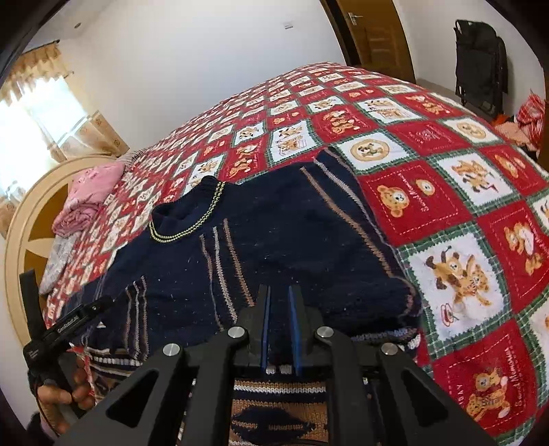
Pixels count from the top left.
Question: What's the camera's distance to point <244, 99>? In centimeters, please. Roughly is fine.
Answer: I'd estimate 90 cm.

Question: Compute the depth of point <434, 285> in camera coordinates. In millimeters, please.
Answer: 125 mm or so.

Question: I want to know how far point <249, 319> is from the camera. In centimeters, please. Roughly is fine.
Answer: Approximately 9 cm.

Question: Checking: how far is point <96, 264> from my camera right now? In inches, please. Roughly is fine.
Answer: It's roughly 17 in from the lens.

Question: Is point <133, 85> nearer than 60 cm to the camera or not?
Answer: nope

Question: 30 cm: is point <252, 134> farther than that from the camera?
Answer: yep

